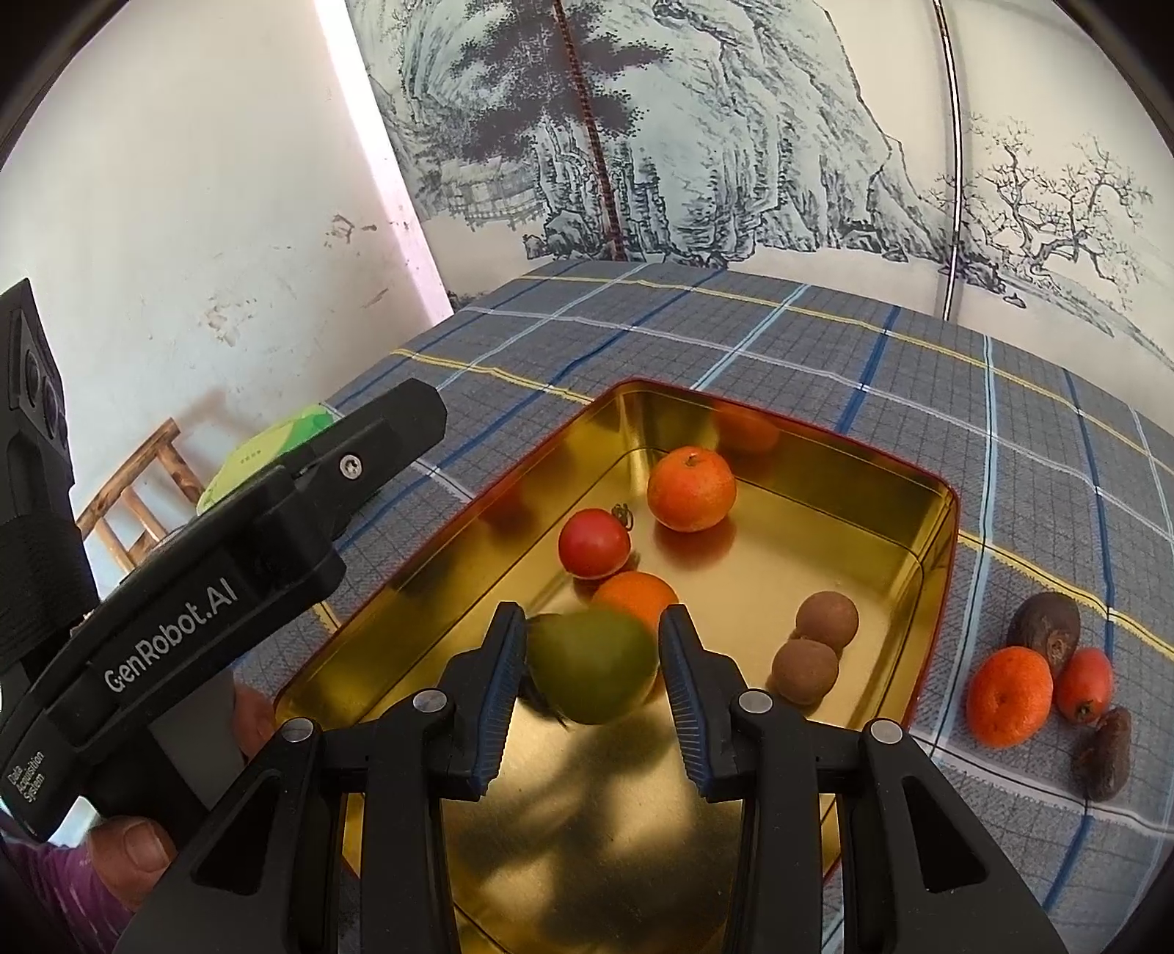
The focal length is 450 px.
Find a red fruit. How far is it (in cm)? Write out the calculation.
Pixel: (593, 541)
Edge pixels: (558, 550), (629, 536)
Apparent span = √((629 − 558)² + (550 − 536)²) = 72 px
Actual span ≈ 3.1 cm
Distance = focal length × actual span / apparent span = 450 × 3.1 / 72 = 19.4 cm
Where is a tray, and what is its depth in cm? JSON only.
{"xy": [593, 846], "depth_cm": 12.3}
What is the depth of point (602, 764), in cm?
14.6
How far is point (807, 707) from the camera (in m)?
0.14
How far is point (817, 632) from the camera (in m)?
0.15
